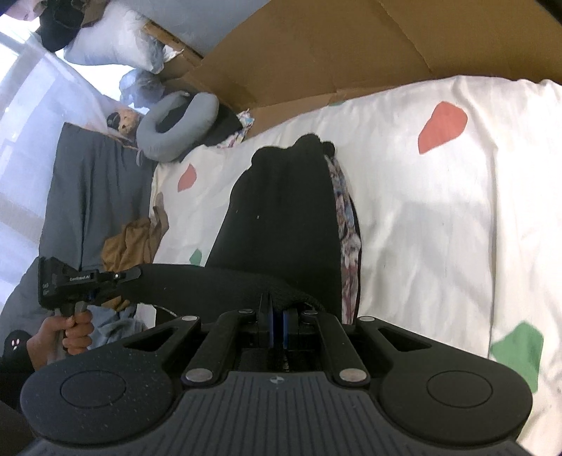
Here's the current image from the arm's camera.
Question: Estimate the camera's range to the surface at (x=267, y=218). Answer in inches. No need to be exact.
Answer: Around 12in.

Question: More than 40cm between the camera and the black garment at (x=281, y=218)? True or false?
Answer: False

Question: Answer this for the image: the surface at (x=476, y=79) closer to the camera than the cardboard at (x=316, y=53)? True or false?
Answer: True

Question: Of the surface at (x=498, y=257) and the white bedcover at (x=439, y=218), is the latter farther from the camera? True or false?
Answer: True

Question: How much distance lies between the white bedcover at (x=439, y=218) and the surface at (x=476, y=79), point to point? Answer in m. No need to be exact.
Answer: Estimated: 0.19m.

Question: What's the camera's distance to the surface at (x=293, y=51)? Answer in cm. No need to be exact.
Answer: 39cm, roughly.

